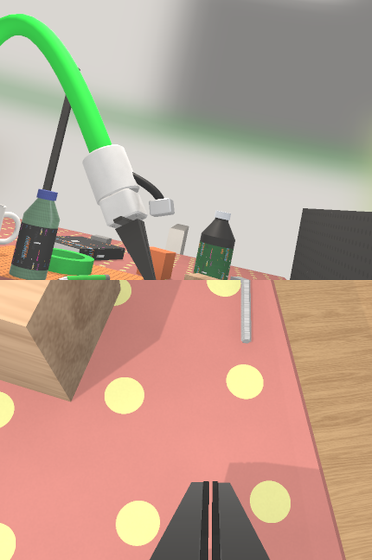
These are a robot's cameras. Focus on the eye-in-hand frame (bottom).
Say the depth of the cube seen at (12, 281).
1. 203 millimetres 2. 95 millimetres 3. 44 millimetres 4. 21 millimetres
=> 2
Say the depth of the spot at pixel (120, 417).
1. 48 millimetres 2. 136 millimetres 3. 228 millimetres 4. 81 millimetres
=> 2
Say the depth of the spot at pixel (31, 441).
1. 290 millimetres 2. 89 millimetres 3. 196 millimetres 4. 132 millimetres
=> 4
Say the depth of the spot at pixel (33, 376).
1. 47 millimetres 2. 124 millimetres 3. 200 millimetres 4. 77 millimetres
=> 2
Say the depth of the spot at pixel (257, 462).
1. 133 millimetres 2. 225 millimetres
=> 1
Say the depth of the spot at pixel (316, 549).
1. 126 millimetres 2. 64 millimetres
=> 1
